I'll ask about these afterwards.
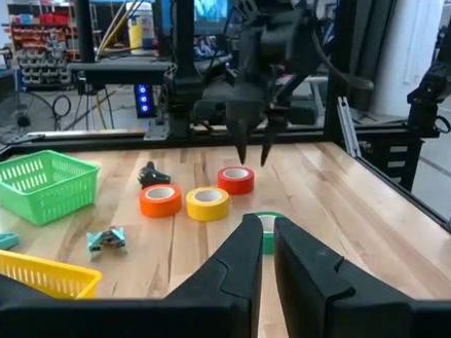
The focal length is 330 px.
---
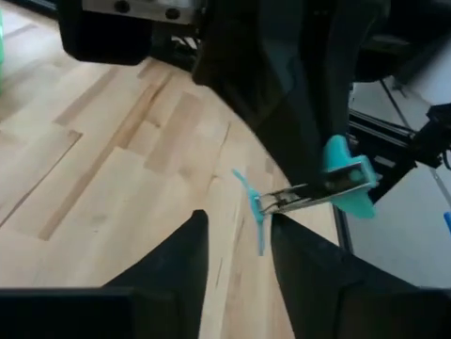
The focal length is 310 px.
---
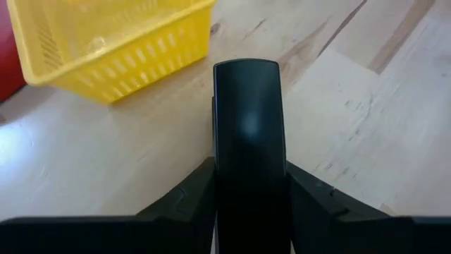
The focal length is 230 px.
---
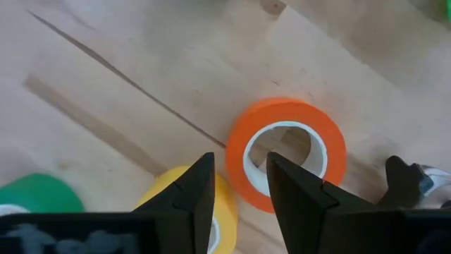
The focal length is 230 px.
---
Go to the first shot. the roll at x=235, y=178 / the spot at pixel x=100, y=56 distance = 0.79 m
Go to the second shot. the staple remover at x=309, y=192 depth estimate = 0.11 m
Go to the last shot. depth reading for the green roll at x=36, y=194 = 0.15 m
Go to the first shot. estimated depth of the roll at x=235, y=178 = 0.54 m
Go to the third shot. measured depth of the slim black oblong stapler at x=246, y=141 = 0.09 m
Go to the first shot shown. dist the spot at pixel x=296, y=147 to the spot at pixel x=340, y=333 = 0.69 m
